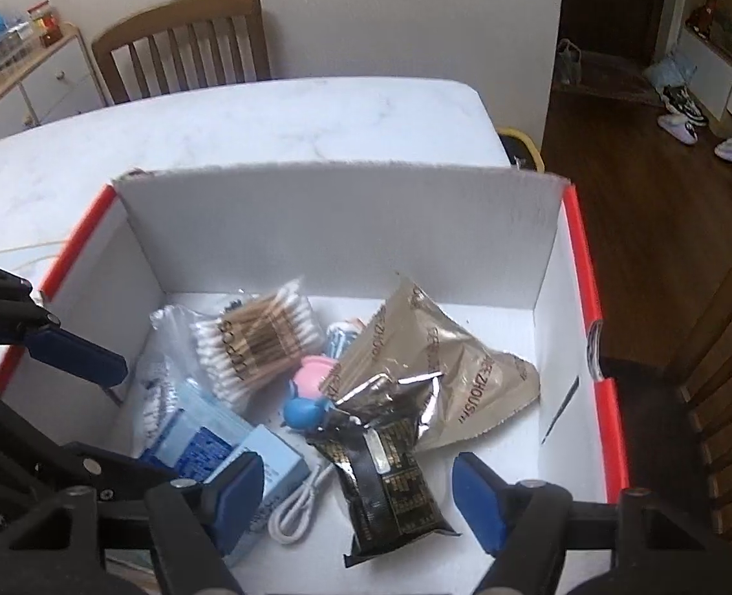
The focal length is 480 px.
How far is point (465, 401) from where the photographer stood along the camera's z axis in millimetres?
245

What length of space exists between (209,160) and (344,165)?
0.753 feet

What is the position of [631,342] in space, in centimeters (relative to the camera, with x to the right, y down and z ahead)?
(70.4, 10.0, 113.2)

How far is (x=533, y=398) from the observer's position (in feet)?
0.82

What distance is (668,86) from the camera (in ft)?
6.93

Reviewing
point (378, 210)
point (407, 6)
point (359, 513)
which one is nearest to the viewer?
point (359, 513)

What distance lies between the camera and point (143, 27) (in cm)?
89.8

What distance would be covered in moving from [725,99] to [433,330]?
101.95 inches

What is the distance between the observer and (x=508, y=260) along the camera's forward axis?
281 millimetres

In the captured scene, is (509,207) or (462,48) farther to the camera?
(462,48)

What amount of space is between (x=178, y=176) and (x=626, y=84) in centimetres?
268.0

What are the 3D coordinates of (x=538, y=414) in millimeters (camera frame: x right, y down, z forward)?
(95, 63, 247)

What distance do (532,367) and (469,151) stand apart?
0.24m

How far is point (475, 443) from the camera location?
0.24 metres

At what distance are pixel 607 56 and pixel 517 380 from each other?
2979mm

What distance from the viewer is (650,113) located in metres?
2.08

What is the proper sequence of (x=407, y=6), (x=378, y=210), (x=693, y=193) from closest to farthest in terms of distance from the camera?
(x=378, y=210) < (x=407, y=6) < (x=693, y=193)

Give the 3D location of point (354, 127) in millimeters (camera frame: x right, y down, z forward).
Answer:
(-11, -167, 450)

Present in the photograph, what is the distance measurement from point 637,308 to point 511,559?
1361 mm

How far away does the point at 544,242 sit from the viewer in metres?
0.27

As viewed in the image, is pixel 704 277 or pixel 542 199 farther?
pixel 704 277

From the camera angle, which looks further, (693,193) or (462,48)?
(693,193)

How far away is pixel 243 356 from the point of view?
9.89 inches
